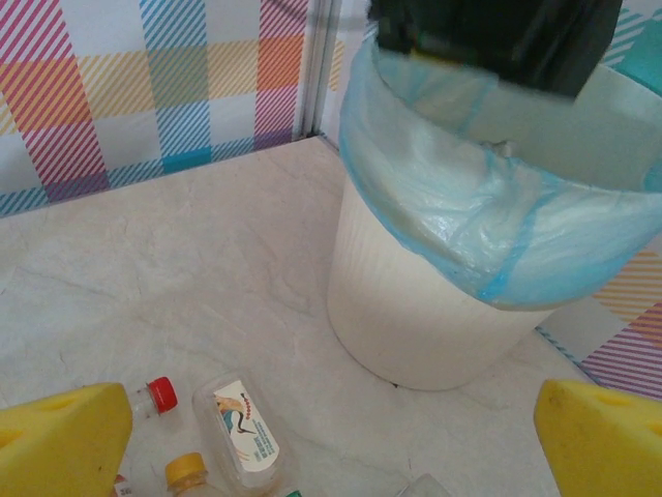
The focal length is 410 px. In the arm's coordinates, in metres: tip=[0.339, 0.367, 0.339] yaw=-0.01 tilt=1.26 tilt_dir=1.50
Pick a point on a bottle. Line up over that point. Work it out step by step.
Bottle: at (249, 449)
Where the gripper would land: below the picture
Error right in the picture ≈ -0.017 m
Error up in the picture ≈ 0.077 m
Picture right, in the arm's axes = (cos(yaw), sin(yaw)) = (cos(-0.01), sin(-0.01)) = (1.000, -0.010)
Picture up, in the arm's axes = (-sin(yaw), cos(yaw)) = (0.010, 1.000)
Move = error right · picture right + error up · picture up = -0.017 · (1.000, -0.010) + 0.077 · (0.010, 1.000) = (-0.016, 0.077) m
Goal = tip + move = (0.339, 0.367) + (-0.016, 0.077) = (0.323, 0.444) m
Distance to move = √((-0.016)² + 0.077²) = 0.079 m
Lined up already (within 0.02 m)? 0.079 ≥ 0.02, so no
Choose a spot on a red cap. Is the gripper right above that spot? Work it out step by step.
Red cap: at (161, 390)
Where the gripper would land: below the picture
Error right in the picture ≈ -0.100 m
Error up in the picture ≈ 0.126 m
Picture right, in the arm's axes = (cos(yaw), sin(yaw)) = (cos(-0.01), sin(-0.01)) = (1.000, -0.010)
Picture up, in the arm's axes = (-sin(yaw), cos(yaw)) = (0.010, 1.000)
Move = error right · picture right + error up · picture up = -0.100 · (1.000, -0.010) + 0.126 · (0.010, 1.000) = (-0.099, 0.127) m
Goal = tip + move = (0.339, 0.367) + (-0.099, 0.127) = (0.240, 0.494) m
Distance to move = √((-0.099)² + 0.127²) = 0.161 m
Lined up (within 0.02 m)? 0.161 ≥ 0.02, so no
